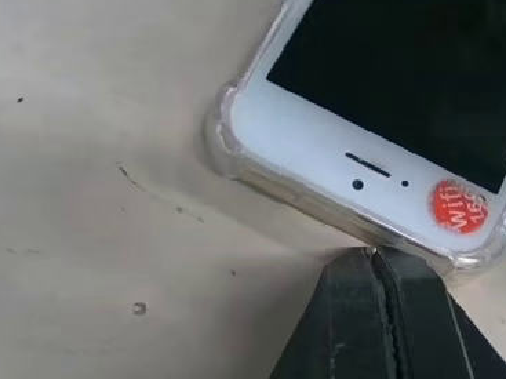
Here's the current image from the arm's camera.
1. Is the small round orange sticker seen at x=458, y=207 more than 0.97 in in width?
Nope
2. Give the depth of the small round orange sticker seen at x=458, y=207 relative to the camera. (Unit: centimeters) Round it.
10 cm, roughly.
